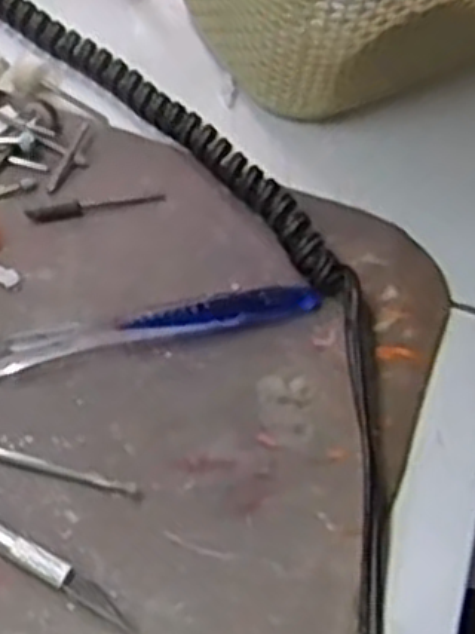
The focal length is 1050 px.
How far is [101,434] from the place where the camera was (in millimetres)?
345

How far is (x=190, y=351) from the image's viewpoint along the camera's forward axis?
0.366m

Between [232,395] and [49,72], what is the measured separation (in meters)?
0.164

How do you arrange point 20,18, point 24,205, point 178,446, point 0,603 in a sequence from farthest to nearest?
point 20,18 → point 24,205 → point 178,446 → point 0,603

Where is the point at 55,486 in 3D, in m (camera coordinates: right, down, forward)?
(-0.058, 0.054, 0.334)

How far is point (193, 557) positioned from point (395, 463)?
75 millimetres

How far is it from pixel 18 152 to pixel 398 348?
0.160 metres

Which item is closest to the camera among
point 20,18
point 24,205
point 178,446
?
point 178,446

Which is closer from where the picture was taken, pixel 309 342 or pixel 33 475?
pixel 33 475

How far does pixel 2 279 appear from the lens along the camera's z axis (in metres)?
0.369

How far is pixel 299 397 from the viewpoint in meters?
0.362

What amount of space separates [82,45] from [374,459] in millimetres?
207

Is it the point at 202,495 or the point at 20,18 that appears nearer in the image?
the point at 202,495

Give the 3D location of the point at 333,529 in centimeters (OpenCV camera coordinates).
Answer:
(3.0, 6.7, 33.8)

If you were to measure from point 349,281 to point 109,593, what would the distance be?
136mm

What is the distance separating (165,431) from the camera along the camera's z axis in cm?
34.9

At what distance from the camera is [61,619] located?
1.023ft

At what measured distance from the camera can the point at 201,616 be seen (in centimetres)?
31.8

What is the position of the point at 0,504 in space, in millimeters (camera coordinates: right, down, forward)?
(-75, 59, 328)

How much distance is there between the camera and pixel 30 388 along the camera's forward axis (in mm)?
352

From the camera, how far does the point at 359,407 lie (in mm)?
353

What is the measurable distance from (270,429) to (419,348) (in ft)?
0.209
